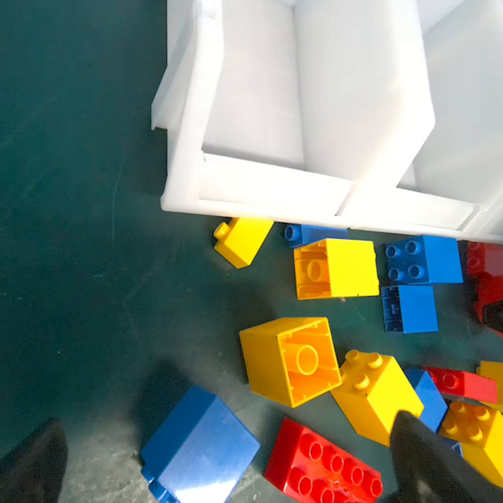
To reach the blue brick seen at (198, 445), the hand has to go left.
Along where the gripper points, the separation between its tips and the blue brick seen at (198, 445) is 25 mm.
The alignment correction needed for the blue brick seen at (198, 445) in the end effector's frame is 11 mm left and 49 mm down.
